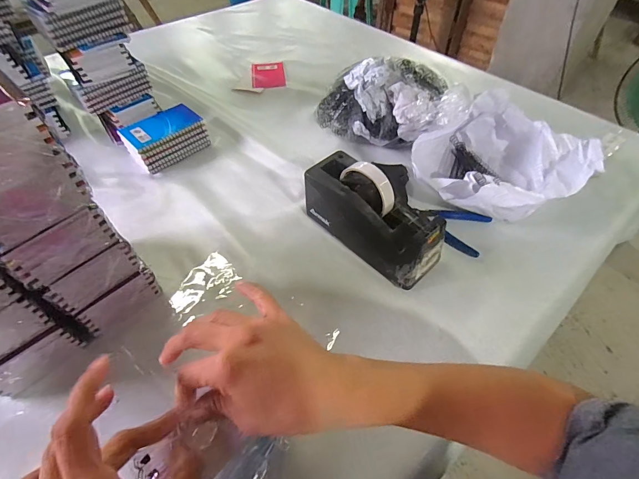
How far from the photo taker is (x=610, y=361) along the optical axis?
1.181m

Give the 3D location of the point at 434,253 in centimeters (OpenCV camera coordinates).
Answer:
(14.7, 1.8, 45.1)

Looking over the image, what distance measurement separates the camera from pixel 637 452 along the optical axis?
0.687ft

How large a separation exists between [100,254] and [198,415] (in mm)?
228

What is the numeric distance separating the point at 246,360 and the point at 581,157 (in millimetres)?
615

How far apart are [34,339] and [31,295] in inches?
2.34

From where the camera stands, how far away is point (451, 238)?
1.685 feet

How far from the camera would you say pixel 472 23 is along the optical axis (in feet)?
6.084

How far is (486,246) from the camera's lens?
50.4 centimetres

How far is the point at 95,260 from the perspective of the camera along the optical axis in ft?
1.225

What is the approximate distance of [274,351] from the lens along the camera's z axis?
220mm

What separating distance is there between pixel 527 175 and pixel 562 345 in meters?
0.932

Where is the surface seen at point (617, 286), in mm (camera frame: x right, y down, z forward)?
(1137, 178, 1353)

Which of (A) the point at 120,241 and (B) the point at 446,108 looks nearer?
(A) the point at 120,241

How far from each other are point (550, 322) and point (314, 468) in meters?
0.347

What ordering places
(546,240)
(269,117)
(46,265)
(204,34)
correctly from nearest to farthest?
1. (46,265)
2. (546,240)
3. (269,117)
4. (204,34)

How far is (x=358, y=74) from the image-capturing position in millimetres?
570

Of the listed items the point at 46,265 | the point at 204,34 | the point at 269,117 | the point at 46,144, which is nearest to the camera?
the point at 46,144

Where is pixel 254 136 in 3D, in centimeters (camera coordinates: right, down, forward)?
(-12.8, -20.4, 67.6)

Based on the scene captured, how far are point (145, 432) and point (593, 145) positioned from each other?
0.710 metres

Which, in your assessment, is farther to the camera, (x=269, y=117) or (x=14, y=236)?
(x=269, y=117)

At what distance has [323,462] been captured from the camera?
1.165ft

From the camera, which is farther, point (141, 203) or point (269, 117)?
point (269, 117)
